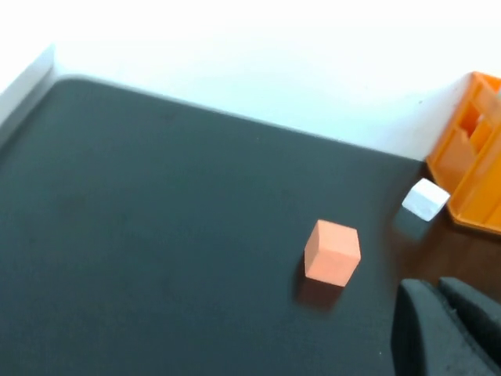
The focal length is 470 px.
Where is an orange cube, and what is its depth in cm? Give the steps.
Position in the image: (332, 252)
Edges: (324, 282), (340, 224)
Size in pixels = sqrt((340 - 324)^2 + (282 - 224)^2) = 60 px
Physical size: about 5.2 cm
Depth = focal length * physical size / size in pixels = 470 * 5.2 / 60 = 40.7 cm
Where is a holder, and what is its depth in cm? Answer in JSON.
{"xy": [477, 156], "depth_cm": 52.2}
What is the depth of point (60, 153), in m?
0.46
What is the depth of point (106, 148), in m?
0.49
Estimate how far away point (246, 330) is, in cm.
34.7
